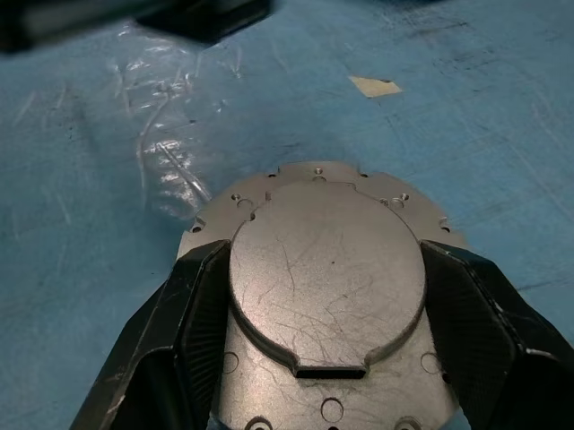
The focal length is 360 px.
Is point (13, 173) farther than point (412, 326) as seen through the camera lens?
Yes

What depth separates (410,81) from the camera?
0.767ft

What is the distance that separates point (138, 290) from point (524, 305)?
0.13 meters

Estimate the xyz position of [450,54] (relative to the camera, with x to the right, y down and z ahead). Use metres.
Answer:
(0.121, -0.117, 0.253)

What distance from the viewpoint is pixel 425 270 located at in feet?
0.31

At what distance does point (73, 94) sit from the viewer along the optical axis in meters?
0.23

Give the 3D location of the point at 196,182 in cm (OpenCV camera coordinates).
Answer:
(-4.4, -1.7, 18.1)

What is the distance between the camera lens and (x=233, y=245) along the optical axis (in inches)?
3.72

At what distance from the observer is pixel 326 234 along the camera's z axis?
9.7cm

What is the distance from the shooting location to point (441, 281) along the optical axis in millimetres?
86

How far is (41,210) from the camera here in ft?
0.56

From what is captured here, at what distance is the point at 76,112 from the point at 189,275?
0.20 m

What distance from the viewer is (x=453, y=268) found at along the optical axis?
8.2 cm

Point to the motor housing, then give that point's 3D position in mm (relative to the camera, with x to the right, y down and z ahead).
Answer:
(322, 296), at (9, 19, 85)

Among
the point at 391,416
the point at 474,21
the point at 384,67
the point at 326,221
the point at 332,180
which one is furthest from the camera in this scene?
the point at 474,21

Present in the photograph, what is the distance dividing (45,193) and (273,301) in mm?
154

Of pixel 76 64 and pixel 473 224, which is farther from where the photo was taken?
pixel 76 64

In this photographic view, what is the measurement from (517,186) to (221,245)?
15.9cm
